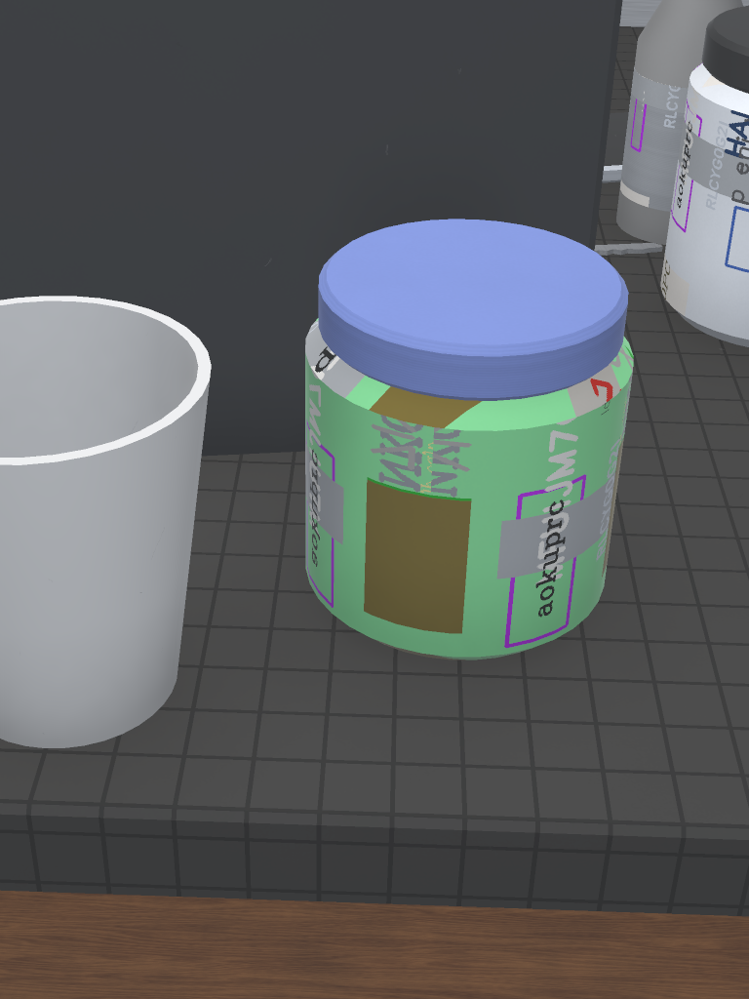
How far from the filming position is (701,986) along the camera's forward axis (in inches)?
53.83

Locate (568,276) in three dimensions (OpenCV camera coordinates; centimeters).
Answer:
(4.9, -5.6, 37.7)

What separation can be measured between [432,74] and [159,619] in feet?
0.577

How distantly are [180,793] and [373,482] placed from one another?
8.8 centimetres

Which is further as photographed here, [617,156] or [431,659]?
[617,156]

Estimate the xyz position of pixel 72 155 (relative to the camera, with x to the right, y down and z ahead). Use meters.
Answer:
(-0.085, -0.097, 0.421)

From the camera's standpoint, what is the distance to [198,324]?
454mm

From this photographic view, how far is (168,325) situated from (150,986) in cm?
111.6

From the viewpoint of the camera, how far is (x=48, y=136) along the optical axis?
0.417m

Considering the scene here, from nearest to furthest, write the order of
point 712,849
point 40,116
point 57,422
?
point 712,849 → point 57,422 → point 40,116

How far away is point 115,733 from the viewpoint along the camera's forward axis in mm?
368

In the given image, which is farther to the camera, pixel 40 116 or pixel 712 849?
pixel 40 116

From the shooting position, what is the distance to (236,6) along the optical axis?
40.4 cm

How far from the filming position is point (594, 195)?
1.469ft

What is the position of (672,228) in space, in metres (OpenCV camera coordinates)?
(0.112, -0.102, 0.561)

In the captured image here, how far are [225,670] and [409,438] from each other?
0.276 feet

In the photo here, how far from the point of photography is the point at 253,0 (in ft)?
1.323

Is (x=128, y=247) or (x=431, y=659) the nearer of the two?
(x=431, y=659)

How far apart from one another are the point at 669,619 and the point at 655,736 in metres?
0.049

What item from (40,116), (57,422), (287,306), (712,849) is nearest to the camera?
(712,849)

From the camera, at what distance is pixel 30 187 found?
0.424m

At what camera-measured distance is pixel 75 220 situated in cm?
43.1

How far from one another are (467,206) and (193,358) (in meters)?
0.130
